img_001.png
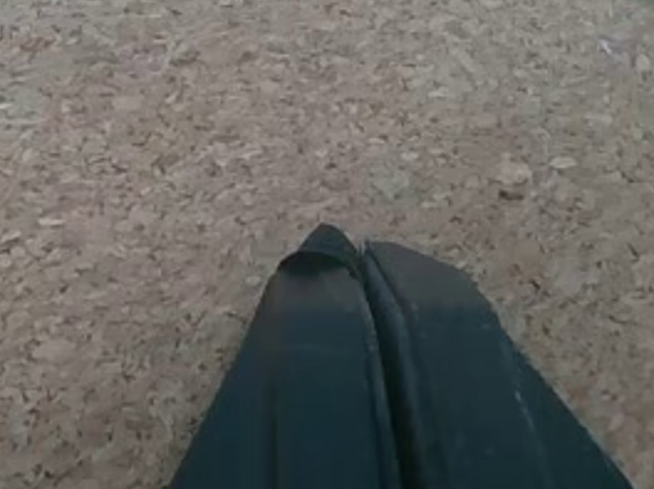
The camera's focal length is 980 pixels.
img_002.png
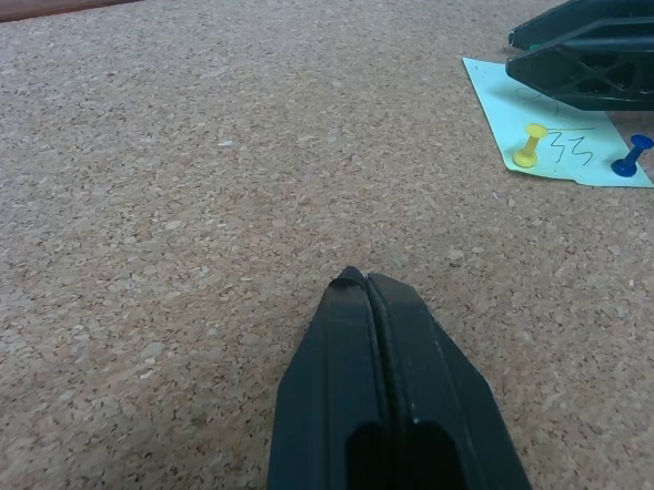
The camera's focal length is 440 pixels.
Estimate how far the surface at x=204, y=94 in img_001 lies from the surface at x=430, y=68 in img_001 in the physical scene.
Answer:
About 3.0cm.
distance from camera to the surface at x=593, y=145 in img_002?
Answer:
About 15.5cm.
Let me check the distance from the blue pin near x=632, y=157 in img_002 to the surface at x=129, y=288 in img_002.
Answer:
About 15.8cm.
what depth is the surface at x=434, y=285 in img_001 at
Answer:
About 8.9cm.
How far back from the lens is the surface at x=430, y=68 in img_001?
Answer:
About 12.9cm.
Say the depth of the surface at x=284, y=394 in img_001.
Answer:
About 7.3cm.
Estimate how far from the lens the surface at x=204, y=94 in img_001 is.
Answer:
About 12.1cm.
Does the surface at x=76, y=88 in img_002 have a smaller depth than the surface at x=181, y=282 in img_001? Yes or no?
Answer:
No.
